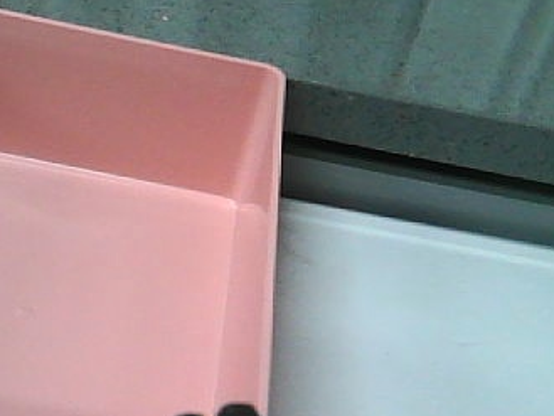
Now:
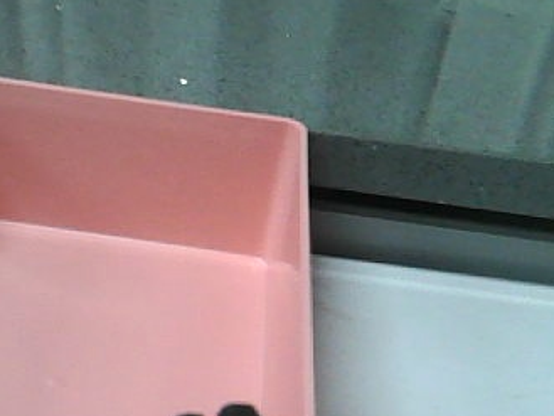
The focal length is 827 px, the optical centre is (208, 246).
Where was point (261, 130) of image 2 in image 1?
[240, 75]
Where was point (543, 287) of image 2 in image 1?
[502, 241]
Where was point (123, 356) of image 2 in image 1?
[91, 291]
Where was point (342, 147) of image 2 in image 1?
[319, 95]
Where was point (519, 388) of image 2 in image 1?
[469, 339]
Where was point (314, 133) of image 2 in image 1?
[292, 80]
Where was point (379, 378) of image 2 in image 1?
[337, 323]
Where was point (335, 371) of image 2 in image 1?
[296, 315]
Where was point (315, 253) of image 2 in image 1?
[284, 197]
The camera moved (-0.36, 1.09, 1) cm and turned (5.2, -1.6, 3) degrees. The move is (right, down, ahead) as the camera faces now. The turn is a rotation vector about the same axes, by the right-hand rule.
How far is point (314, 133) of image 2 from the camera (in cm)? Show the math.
Match in image 1: (292, 80)
Lens distortion: small
Corrected for the turn = (292, 80) rotated by (-5.2, 1.6, -3) degrees = (307, 152)
Parallax in y = 152 - 133 = 19 px
Pixels from centre = 152 - 246 = -94 px
Depth = (focal length * move down - pixels from centre * move ahead) / parallax = (827 * 1.09 - (-94) * 1) / 19 = (901.43 - (-94)) / 19 = 995.43 / 19 = 52.4 cm
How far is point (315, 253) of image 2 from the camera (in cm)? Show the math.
Match in image 1: (284, 197)
Lens distortion: small
Corrected for the turn = (284, 197) rotated by (-5.2, 1.6, -3) degrees = (307, 268)
Parallax in y = 268 - 253 = 15 px
Pixels from centre = 268 - 246 = 22 px
Depth = (focal length * move down - pixels from centre * move ahead) / parallax = (827 * 1.09 - 22 * 1) / 15 = (901.43 - 22) / 15 = 879.43 / 15 = 58.6 cm
